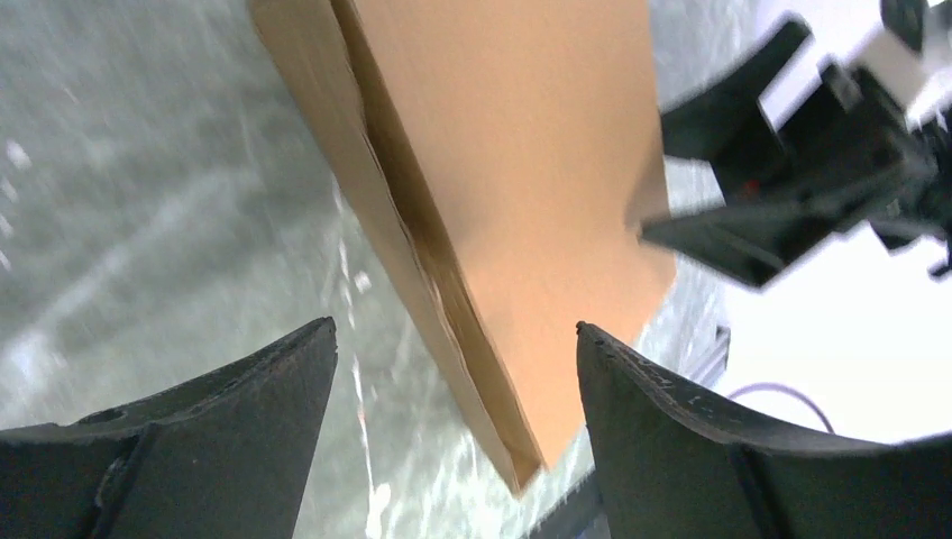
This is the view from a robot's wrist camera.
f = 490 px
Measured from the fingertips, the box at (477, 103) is 8.8 centimeters away.
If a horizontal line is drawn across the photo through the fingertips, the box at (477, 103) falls above it.
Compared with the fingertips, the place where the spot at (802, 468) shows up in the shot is lower.
